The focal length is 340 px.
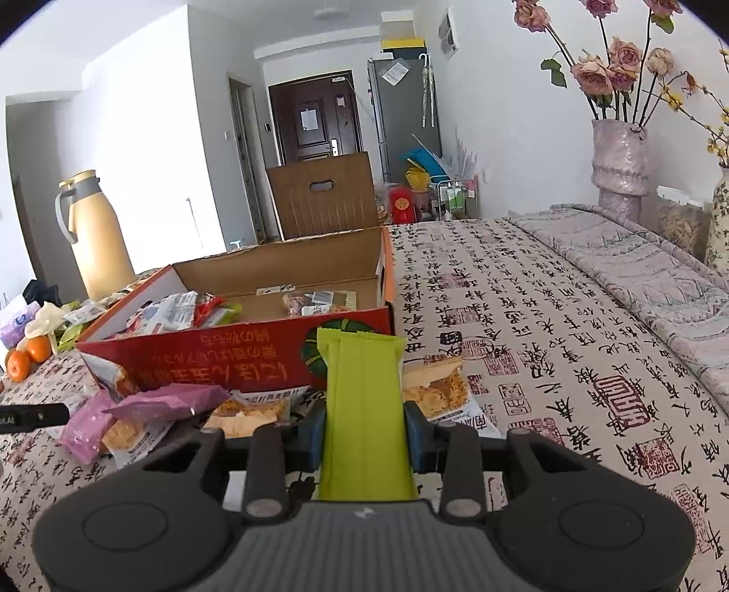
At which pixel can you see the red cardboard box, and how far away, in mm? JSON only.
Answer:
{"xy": [219, 360], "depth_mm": 246}

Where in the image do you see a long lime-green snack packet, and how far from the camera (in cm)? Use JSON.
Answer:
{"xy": [365, 401], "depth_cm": 12.4}

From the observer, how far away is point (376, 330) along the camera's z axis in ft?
0.747

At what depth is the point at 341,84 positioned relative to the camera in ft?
12.111

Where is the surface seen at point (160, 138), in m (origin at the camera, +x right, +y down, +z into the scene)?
(-1.731, -1.604, 2.134)

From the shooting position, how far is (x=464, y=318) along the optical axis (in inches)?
12.93

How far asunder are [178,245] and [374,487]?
313.5 cm

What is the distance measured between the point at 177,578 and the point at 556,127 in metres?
1.237

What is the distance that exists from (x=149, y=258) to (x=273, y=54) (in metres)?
3.169

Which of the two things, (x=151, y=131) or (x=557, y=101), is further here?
(x=151, y=131)

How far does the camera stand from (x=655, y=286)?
12.37 inches

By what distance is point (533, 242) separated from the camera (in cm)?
50.8

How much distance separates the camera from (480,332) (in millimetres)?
302

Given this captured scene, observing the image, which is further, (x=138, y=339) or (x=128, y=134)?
(x=128, y=134)

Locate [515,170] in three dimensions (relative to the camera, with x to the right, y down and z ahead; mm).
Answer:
(651, -691, 1262)

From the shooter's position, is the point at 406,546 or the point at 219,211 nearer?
the point at 406,546

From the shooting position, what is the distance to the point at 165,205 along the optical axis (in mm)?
2440

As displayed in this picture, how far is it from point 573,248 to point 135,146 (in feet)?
10.639

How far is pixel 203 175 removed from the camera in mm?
2349
